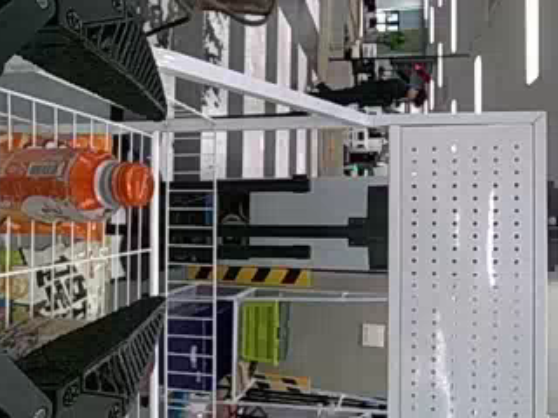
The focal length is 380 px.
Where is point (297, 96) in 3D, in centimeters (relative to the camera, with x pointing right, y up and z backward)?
(2.1, 12.3, -41.2)

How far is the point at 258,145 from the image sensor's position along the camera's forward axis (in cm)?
311.7

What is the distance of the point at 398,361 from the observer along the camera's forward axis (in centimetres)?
48.3

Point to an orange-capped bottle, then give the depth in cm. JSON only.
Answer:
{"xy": [56, 183], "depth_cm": 32.4}

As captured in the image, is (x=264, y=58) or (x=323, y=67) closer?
(x=264, y=58)

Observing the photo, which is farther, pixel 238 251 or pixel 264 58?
pixel 264 58

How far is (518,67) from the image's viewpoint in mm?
3821

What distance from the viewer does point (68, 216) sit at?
34.2cm

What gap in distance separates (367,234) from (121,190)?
1133 mm

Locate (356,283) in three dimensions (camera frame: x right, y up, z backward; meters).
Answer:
(0.450, -0.427, -2.148)

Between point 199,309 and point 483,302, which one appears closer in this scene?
point 483,302

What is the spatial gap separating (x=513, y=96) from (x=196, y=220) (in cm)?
371.2

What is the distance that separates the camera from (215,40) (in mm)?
2767

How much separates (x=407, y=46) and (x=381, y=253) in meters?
9.236

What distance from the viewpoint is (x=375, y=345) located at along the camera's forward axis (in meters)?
2.061

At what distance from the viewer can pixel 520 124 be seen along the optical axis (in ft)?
1.475

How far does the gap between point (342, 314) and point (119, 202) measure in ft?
6.448

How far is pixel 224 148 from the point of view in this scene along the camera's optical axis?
2664 mm
